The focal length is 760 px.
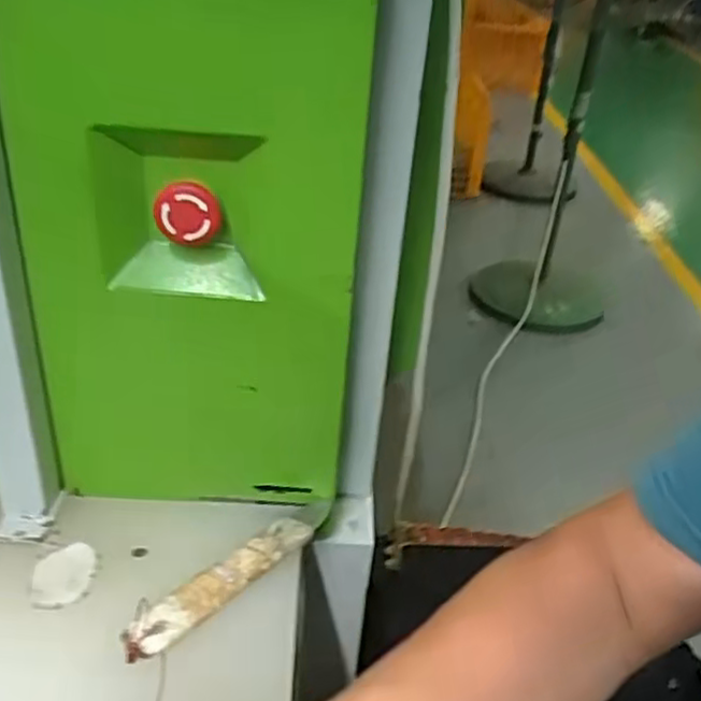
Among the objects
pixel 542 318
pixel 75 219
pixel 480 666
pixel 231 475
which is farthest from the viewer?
pixel 542 318

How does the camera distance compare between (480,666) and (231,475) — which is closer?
(480,666)

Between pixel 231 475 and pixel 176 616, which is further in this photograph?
pixel 231 475

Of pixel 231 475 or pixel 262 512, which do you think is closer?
pixel 262 512

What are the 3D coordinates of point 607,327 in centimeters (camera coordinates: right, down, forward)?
(86.3, -7.8, 255.3)

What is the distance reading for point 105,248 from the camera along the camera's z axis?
18.62 inches

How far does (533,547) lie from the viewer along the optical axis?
426 millimetres

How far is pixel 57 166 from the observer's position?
0.41 metres

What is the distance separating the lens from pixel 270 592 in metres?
0.47

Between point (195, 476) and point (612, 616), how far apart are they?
1.353ft

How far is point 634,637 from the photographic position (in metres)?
0.39

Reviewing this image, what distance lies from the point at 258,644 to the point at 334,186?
0.870 feet

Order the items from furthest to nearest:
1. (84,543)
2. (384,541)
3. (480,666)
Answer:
(384,541), (84,543), (480,666)

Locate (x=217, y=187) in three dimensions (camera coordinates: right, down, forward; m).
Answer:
(-0.083, -0.101, 0.475)

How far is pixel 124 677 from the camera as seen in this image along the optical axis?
0.45 m

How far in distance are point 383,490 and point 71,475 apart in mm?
327

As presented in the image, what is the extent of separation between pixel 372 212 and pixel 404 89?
0.242 ft

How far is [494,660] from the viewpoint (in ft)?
1.22

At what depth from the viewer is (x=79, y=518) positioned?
0.52 meters

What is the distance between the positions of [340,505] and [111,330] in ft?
0.71

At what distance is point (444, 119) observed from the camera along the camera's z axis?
1.644 feet

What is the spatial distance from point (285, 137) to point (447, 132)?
9.12 inches

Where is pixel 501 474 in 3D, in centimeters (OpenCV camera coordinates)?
(33.3, 27.4, 167.9)
